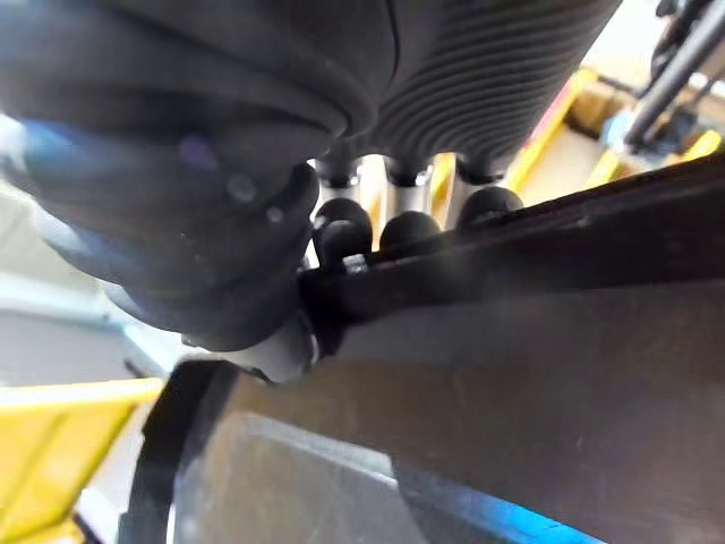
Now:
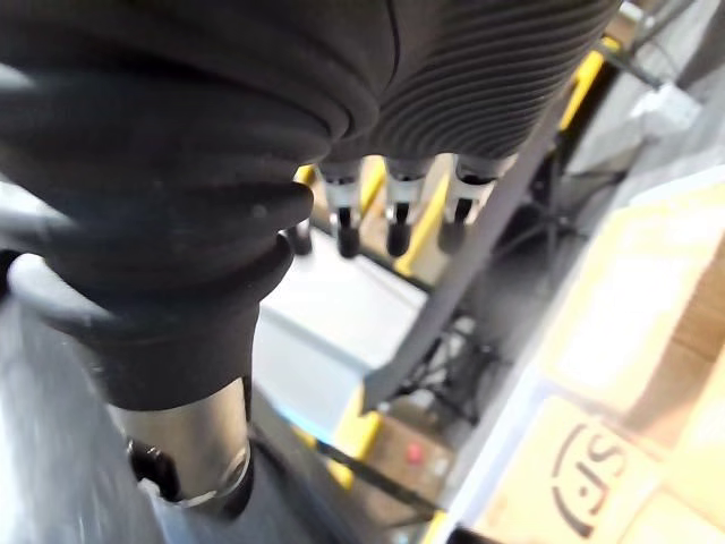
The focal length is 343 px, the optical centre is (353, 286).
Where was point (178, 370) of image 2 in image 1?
on the gripper
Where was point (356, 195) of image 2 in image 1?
moved
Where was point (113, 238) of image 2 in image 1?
on the gripper
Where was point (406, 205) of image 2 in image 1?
moved
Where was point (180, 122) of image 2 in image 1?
on the gripper
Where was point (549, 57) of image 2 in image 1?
on the gripper
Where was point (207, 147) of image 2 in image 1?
on the gripper
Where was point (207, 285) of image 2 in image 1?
on the gripper
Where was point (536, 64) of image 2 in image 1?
on the gripper
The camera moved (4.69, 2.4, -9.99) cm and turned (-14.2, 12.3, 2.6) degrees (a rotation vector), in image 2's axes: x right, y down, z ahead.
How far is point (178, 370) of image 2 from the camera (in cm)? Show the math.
Same point in image 1: it moves with the camera, so can't triangulate
Depth ≈ 8.1 cm
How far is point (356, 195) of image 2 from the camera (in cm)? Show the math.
Same point in image 1: it moved, so can't triangulate
Depth ≈ 12.6 cm
